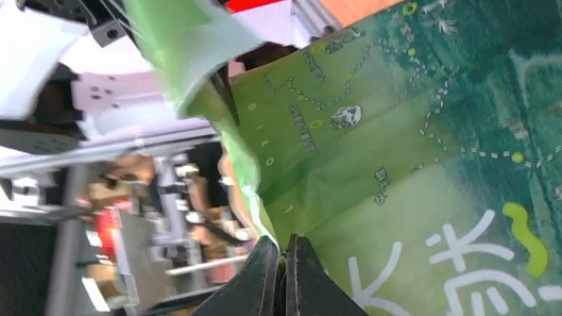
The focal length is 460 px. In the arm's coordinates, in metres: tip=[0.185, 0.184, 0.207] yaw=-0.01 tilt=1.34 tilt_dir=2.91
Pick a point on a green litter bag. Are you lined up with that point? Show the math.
Green litter bag: at (488, 143)
Going straight down, the gripper lands at: (325, 230)
Offset right in the image ~ 0.000 m
Offset up in the image ~ 0.026 m
Image right, in the arm's axes = (cos(yaw), sin(yaw)) = (cos(-0.01), sin(-0.01)) = (1.000, -0.010)
Image up, in the arm's axes = (-sin(yaw), cos(yaw)) = (0.010, 1.000)
Move = offset right * image right + offset up * image up = 0.000 * (1.000, -0.010) + 0.026 * (0.010, 1.000) = (0.000, 0.026) m
New position = tip + move = (0.185, 0.184) + (0.000, 0.026) = (0.185, 0.210) m
Length of the move = sqrt(0.000**2 + 0.026**2) = 0.026 m
Lined up (within 0.02 m)? 0.026 >= 0.02, so no
